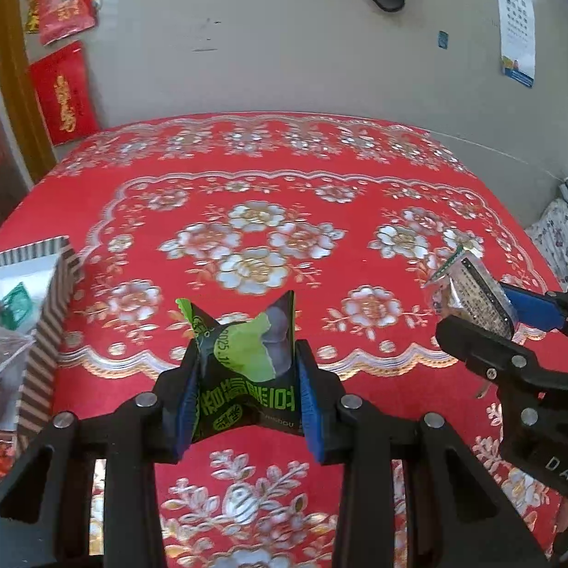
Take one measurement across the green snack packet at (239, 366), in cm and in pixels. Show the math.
Physical size ≈ 3.4 cm
Edges: (199, 369), (293, 363)
Size in the image = √((293 − 199)² + (369 − 363)²) = 94 px
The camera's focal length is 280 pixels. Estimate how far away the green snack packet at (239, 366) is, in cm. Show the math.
Distance from the camera = focal length × physical size ÷ size in the image = 280 × 3.4 ÷ 94 = 10.1 cm
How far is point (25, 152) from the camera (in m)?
0.50
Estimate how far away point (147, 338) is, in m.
0.20
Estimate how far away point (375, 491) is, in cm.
4.3
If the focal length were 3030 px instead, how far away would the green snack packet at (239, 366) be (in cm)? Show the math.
Distance from the camera = focal length × physical size ÷ size in the image = 3030 × 3.4 ÷ 94 = 109.6 cm
